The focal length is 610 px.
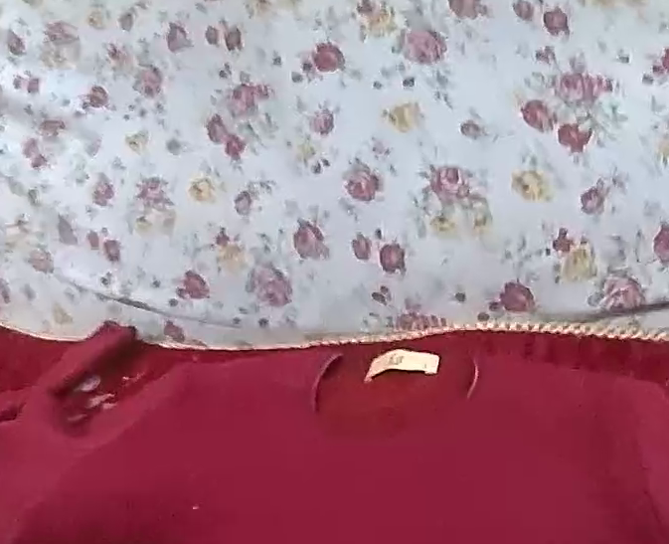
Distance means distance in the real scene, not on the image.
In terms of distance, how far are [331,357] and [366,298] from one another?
0.203 feet

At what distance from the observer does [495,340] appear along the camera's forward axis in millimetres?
414

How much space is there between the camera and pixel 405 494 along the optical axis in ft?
0.93

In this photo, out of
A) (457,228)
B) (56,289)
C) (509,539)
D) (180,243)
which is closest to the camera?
(509,539)

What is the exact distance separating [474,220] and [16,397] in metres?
0.39

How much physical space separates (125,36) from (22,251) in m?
0.24

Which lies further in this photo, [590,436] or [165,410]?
[165,410]

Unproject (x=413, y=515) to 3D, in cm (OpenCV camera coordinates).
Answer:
(3.6, 11.3, 26.8)

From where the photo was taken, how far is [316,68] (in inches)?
18.55

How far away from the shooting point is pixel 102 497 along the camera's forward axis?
0.31m

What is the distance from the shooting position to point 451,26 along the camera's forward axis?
0.44 metres

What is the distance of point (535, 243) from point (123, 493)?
12.08 inches

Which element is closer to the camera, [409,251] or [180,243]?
[409,251]

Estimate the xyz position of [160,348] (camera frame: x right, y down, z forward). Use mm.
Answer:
(-155, 61, 531)

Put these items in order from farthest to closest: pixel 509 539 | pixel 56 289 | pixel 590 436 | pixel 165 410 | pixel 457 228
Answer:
pixel 56 289, pixel 457 228, pixel 165 410, pixel 590 436, pixel 509 539

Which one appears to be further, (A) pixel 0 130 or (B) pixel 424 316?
(A) pixel 0 130

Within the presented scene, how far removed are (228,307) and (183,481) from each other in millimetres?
206

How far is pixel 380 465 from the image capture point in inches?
12.06

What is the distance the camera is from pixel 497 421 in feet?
1.05

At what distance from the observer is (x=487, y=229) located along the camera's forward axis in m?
0.42

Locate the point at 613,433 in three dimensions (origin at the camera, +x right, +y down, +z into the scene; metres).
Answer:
(0.143, 0.078, 0.283)

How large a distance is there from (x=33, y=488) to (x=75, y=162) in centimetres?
36.1

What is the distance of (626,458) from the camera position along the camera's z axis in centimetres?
26.2
